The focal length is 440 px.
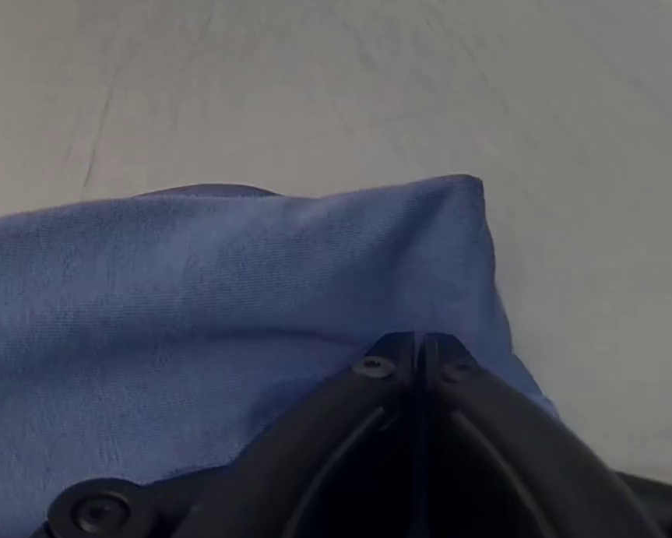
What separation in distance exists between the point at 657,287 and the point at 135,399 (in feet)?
0.563

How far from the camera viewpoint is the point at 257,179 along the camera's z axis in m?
0.175

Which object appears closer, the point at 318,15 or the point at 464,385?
the point at 464,385

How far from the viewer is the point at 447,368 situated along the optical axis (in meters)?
0.091

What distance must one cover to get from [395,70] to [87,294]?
167 mm

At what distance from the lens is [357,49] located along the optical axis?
214mm

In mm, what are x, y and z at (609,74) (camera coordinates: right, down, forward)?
(138, -94, 179)

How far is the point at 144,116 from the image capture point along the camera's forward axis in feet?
0.685

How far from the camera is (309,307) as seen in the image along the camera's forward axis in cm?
12.4

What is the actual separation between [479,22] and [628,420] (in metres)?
0.218

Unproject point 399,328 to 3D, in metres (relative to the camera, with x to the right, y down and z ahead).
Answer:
(0.017, 0.017, 0.122)

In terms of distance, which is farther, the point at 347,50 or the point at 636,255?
the point at 347,50

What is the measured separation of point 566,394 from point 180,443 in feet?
0.372

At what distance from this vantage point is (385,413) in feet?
0.270

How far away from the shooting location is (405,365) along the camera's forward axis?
9.6 centimetres

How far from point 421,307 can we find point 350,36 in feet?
0.562

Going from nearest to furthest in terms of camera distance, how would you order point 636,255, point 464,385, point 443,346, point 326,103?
point 464,385
point 443,346
point 636,255
point 326,103

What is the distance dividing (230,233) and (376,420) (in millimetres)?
72

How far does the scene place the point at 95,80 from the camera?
0.780 ft

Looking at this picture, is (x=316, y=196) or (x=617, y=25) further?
(x=617, y=25)

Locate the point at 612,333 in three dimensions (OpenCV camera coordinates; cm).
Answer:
(8.4, 2.5, 12.2)

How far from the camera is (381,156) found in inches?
6.78

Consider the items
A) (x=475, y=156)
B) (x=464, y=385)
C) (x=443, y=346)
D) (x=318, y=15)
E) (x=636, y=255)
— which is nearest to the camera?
(x=464, y=385)
